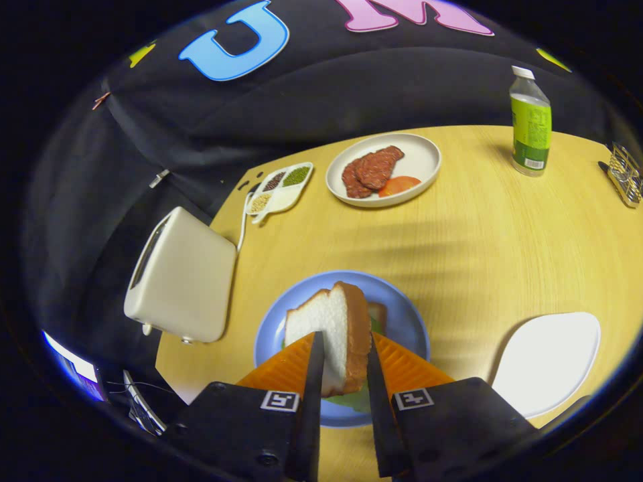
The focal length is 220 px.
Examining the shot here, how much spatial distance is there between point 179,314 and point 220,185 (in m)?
0.805

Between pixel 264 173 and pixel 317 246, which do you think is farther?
pixel 264 173

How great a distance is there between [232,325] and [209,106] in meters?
0.692

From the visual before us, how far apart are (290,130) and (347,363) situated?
25.30 inches

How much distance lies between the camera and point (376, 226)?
0.946 feet

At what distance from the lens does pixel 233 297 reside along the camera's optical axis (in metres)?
0.343

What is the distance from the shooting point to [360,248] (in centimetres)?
28.0

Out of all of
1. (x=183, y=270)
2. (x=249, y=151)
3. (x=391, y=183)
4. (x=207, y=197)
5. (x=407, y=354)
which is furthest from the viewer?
(x=207, y=197)

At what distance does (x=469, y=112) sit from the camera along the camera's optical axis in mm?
332

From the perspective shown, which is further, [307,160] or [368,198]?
[307,160]

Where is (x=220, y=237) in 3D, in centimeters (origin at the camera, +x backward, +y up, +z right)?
(-37.2, 0.8, -18.6)

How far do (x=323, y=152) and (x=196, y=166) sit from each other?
605 mm

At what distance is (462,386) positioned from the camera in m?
0.052

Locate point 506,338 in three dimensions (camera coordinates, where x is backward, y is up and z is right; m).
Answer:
(-0.128, -0.103, 0.169)

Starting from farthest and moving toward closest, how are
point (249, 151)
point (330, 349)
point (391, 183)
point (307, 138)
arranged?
point (249, 151), point (307, 138), point (391, 183), point (330, 349)

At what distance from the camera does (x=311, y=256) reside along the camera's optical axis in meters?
0.312

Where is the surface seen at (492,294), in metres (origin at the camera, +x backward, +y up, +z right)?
(-0.162, -0.059, 0.167)

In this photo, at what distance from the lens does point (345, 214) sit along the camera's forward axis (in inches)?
13.04

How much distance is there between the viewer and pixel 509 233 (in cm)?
18.5

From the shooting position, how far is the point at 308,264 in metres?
0.306

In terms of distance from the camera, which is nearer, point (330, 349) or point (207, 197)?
point (330, 349)

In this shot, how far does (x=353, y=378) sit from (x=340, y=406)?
11.9 cm

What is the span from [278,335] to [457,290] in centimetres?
21.0
